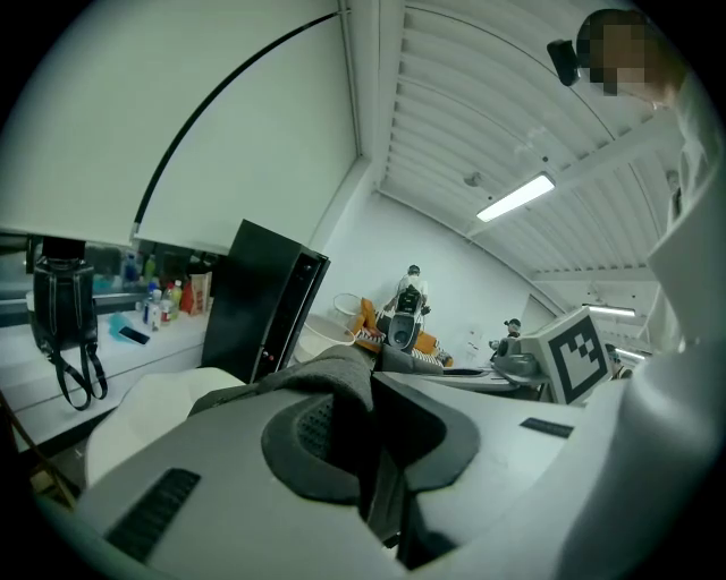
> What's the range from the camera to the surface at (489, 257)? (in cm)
293.2
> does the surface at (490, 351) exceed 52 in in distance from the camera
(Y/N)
Y
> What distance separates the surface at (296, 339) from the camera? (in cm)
108.2
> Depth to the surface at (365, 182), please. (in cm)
230.8
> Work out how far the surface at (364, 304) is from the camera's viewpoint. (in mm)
2691
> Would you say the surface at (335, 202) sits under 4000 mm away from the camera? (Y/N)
Y
